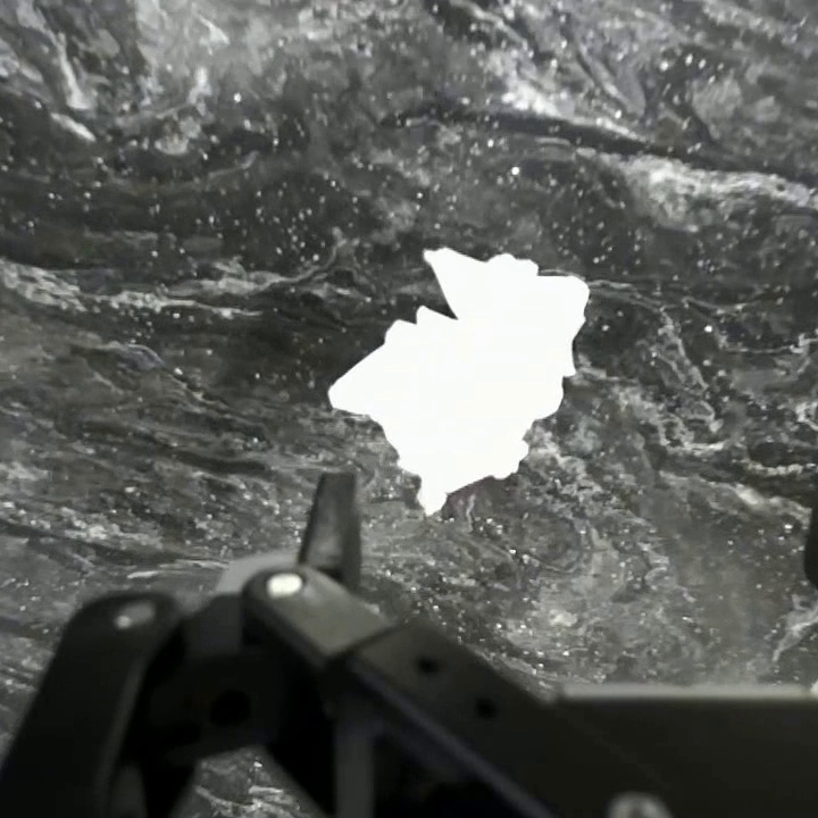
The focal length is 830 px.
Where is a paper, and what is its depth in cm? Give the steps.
Position in the image: (457, 384)
Edges: (397, 323), (537, 420)
Size in the image = √((537 - 397)² + (420 - 323)²) = 170 px
Physical size ≈ 5.8 cm
Distance from the camera = focal length × physical size / size in the image = 830 × 5.8 / 170 = 28.3 cm
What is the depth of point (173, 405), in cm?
29.3
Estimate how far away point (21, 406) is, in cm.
29.8
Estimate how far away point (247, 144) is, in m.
0.241
